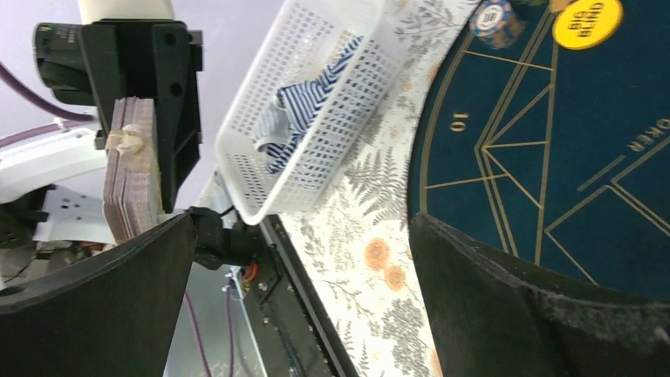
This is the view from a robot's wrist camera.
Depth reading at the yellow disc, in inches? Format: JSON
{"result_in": 13}

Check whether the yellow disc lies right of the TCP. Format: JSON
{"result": true}

